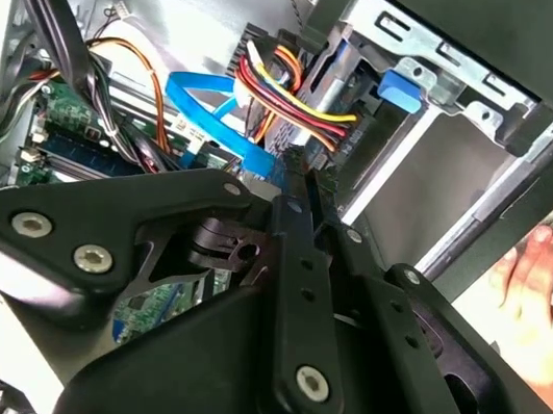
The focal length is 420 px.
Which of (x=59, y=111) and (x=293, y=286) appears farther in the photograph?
(x=59, y=111)

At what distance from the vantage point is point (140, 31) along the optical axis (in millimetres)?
289

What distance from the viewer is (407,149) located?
17.7cm

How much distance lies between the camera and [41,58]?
25.9 centimetres

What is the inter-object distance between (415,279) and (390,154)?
3.01 inches

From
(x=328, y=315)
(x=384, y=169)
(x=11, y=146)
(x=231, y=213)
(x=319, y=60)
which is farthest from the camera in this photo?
(x=11, y=146)

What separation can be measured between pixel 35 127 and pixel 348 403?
12.17 inches

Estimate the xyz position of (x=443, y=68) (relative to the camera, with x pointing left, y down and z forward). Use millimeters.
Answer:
(-58, -49, 145)

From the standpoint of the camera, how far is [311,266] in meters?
0.093

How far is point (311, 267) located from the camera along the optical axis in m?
0.093

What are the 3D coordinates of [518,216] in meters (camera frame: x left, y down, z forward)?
(-0.102, 0.004, 0.175)

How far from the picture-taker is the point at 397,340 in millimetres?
82

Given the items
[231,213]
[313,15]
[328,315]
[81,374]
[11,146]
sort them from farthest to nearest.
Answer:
[11,146] > [313,15] > [231,213] > [328,315] > [81,374]

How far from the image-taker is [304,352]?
0.068m

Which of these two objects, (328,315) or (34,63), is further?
(34,63)

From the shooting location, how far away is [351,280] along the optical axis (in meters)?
0.105

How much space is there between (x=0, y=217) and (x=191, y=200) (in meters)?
0.041

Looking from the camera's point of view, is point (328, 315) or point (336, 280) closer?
point (328, 315)

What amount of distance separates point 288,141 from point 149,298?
0.906 feet

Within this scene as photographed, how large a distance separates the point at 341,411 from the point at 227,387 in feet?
0.058

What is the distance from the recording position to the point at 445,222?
223 mm

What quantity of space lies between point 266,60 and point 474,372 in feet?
0.440

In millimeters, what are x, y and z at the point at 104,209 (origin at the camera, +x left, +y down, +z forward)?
(34, 1, 81)
